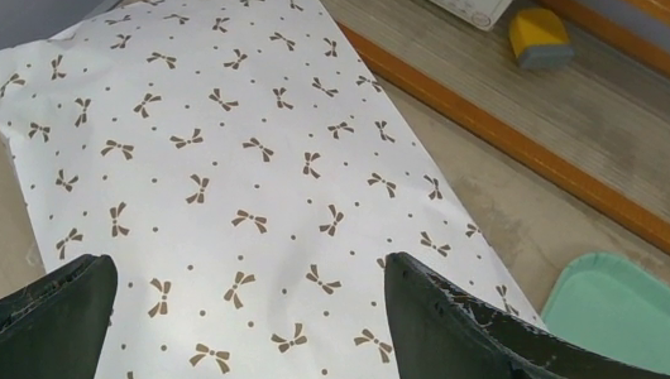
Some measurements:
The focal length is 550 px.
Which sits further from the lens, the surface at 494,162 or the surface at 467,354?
the surface at 494,162

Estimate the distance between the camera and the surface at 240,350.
25.0 centimeters

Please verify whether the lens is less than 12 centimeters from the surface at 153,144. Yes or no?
no

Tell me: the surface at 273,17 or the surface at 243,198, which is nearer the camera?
the surface at 243,198

